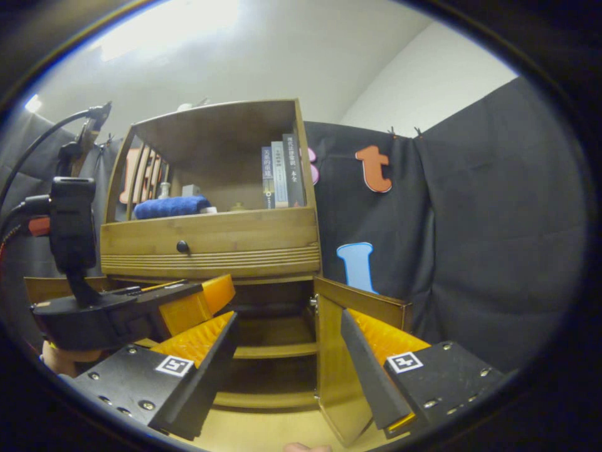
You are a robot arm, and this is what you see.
Is the spot at 407,317 set back farther from the camera than the spot at 170,174? (Y/N)
Answer: N
Say the depth of the spot at 385,239. Give it in inches. Use a full sentence.
Answer: The z-distance from the camera to the spot at 385,239 is 28.2 inches.
Find the depth of the spot at 276,109. Give it in inches. Use a full sentence.
Answer: Looking through the camera, the spot at 276,109 is about 20.4 inches away.
Let me check the distance from the spot at 155,270 to the spot at 170,174. Give it in inches. Use a full sentence.
Answer: Measured in 3D, the distance from the spot at 155,270 to the spot at 170,174 is 22.8 inches.
Please report the distance between the lens and the spot at 407,277. Give it in inches. Use a full sentence.
Answer: The spot at 407,277 lies at roughly 27.3 inches from the camera.
How far is the spot at 226,105 from me, looking through this camera in inches? Tell me briefly.
Answer: The depth at the spot at 226,105 is 18.5 inches.
The spot at 155,270 — depth in inches? Use a full sentence.
Answer: The spot at 155,270 has a depth from the camera of 12.9 inches.
